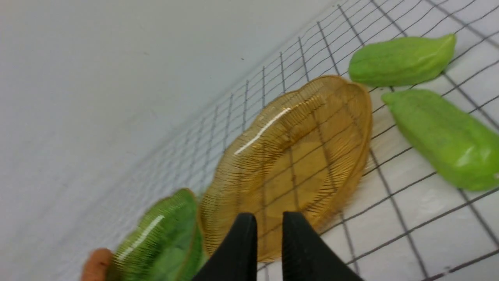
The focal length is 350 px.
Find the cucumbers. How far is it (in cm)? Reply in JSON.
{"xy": [401, 60], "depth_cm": 34.9}
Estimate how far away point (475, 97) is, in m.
0.302
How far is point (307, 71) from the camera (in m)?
0.591
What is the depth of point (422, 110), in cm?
27.1
